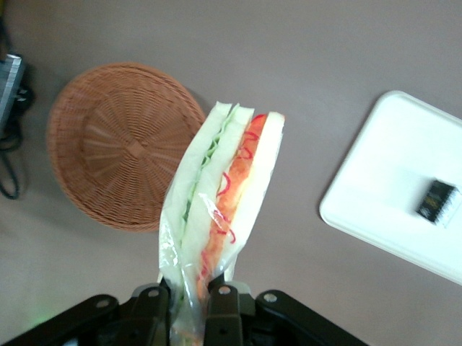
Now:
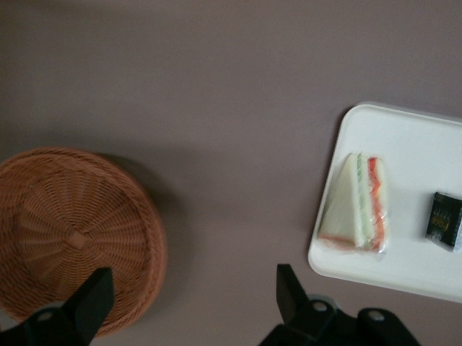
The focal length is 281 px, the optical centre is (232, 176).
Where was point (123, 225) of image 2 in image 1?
[176, 146]
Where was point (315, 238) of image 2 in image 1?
[327, 196]
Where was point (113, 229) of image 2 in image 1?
[168, 147]
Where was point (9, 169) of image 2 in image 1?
[99, 74]
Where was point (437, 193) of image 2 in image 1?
[436, 180]
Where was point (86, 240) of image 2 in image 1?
[144, 151]
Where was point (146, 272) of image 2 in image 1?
hidden
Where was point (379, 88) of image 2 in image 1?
[414, 82]
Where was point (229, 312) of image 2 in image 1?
hidden
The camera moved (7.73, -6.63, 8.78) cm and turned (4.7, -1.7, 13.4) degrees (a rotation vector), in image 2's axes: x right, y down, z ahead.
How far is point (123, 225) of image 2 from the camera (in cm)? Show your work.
In image 1: (176, 146)
Lens distortion: small
Without the rotation = (176, 146) rotated by (-4.7, 1.7, -13.4) degrees = (182, 182)
Disparity in x = 182 - 123 = 59 px
Pixels from centre = 182 - 232 = -50 px
Depth = (focal length * move right - pixels from centre * move ahead) / disparity = (281 * 7.73 - (-50) * 8.78) / 59 = (2172.13 - (-439)) / 59 = 2611.13 / 59 = 44.3 cm
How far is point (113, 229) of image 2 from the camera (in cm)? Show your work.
In image 1: (168, 147)
Lens distortion: small
Without the rotation = (168, 147) rotated by (-4.7, 1.7, -13.4) degrees = (175, 185)
Disparity in x = 175 - 113 = 62 px
Pixels from centre = 175 - 232 = -57 px
Depth = (focal length * move right - pixels from centre * move ahead) / disparity = (281 * 7.73 - (-57) * 8.78) / 62 = (2172.13 - (-500.46)) / 62 = 2672.59 / 62 = 43.1 cm
